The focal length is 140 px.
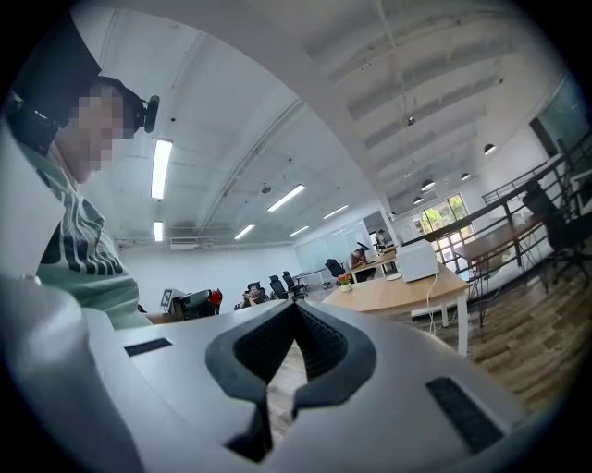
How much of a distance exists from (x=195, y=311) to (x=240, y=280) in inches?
224.86

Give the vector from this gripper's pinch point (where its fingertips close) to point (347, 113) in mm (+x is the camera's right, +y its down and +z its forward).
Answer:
(410, -1003, 750)

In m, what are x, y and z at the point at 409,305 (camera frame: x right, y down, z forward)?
(0.679, 0.430, 0.645)

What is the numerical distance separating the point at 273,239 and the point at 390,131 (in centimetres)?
631.1

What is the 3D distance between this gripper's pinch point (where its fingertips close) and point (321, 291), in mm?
5541

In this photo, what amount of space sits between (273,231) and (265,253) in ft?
4.081

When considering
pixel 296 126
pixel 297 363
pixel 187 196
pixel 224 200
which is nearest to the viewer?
pixel 297 363

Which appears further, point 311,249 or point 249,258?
point 311,249

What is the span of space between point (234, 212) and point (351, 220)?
497.5cm

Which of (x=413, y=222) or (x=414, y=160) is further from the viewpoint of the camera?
(x=413, y=222)

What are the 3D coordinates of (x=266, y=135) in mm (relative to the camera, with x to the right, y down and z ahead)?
(-495, -1675, 2057)

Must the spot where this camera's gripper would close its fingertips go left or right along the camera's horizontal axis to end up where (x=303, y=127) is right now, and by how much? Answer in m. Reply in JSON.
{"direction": "right", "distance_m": 0.161}

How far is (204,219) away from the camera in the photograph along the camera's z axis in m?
3.911

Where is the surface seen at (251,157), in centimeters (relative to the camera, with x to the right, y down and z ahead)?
(-91.0, -155.0, 255.3)

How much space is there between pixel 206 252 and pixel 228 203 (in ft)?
7.709

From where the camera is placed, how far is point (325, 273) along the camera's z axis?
6.184m

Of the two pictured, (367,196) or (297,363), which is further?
(367,196)

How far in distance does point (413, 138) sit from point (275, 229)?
7043 mm

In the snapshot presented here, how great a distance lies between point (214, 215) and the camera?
13.136 feet

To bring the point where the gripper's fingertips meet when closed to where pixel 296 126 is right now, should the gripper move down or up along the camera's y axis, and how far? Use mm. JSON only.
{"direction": "up", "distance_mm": 2131}

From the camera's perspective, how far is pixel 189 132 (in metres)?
1.576

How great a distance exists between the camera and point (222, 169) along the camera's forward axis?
8.498 ft

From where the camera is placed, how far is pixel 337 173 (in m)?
4.383

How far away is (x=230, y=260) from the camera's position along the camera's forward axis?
213.74 inches

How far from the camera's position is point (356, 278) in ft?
9.120

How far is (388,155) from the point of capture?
3.947m

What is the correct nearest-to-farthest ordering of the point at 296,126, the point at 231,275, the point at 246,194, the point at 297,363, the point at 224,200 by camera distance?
the point at 297,363 < the point at 296,126 < the point at 224,200 < the point at 246,194 < the point at 231,275
